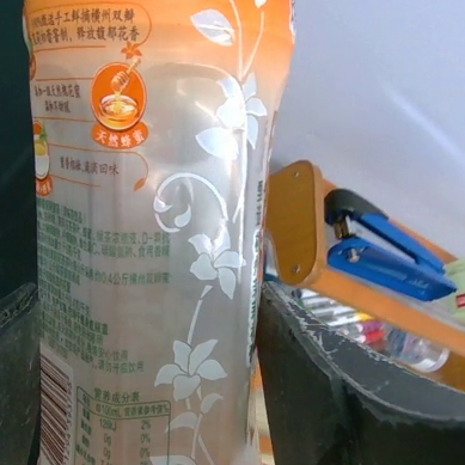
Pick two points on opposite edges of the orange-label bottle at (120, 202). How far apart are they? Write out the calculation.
Physical size ≈ 4.8 cm
Endpoints: (38, 202), (263, 202)
Size in pixels = 263 - 38 = 225 px
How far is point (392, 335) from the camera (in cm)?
63.0
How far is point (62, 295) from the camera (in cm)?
11.2
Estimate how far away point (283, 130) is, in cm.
42.4
